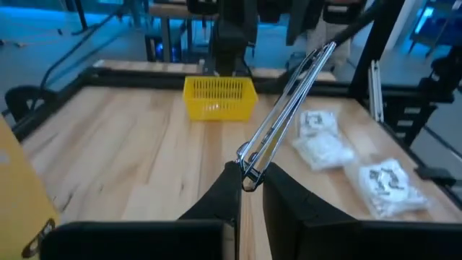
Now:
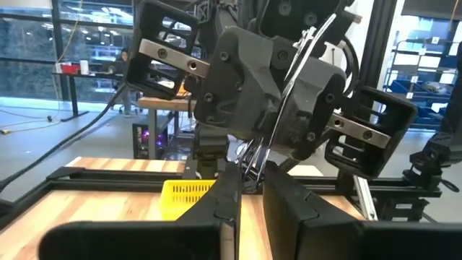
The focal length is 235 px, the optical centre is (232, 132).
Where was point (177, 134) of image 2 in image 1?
[191, 47]
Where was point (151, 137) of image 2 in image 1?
[165, 49]
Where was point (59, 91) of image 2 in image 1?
[63, 1]
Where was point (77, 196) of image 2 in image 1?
[108, 91]
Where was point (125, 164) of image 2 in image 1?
[146, 66]
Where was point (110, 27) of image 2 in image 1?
out of view
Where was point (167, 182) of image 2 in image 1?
[188, 78]
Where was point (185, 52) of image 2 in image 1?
moved
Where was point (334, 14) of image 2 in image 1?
out of view
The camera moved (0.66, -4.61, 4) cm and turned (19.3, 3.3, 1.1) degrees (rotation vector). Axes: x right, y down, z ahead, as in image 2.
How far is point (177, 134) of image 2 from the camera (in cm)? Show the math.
Same point in image 1: (191, 47)
Lens distortion: small
Corrected for the turn = (191, 47) rotated by (-19.3, -3.3, -1.1) degrees = (179, 130)
Shift in y = 130 − 134 = -4 px, too small to triangulate
Estimated depth ≈ 287.8 cm
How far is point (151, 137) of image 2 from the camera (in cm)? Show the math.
Same point in image 1: (165, 49)
Lens distortion: small
Corrected for the turn = (165, 49) rotated by (-19.3, -3.3, -1.1) degrees = (154, 132)
Shift in y = 132 − 137 = -5 px, too small to triangulate
Estimated depth ≈ 187.8 cm
